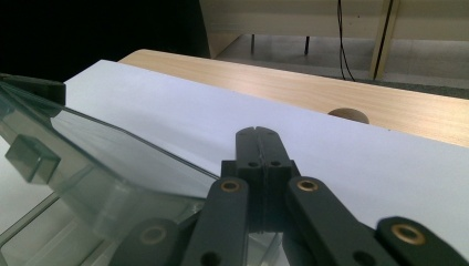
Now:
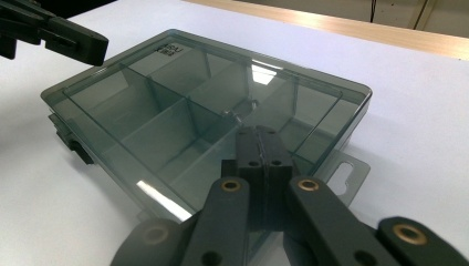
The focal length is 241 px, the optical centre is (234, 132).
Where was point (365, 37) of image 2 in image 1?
[313, 94]
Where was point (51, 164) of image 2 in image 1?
out of view
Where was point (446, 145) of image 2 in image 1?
hidden
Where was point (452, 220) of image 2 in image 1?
out of view
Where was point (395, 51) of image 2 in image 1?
[333, 122]
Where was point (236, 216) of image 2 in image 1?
on the gripper
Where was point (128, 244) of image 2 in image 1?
on the gripper
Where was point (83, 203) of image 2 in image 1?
out of view
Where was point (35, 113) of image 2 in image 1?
out of view
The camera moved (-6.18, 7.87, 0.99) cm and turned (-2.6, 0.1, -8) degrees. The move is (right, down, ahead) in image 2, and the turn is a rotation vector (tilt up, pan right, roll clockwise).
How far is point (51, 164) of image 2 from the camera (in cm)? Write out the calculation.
In image 1: out of view, so can't triangulate
Estimated depth ≈ 19.3 cm
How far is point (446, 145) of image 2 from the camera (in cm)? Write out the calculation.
In image 1: hidden, so can't triangulate
Estimated depth ≈ 16.5 cm
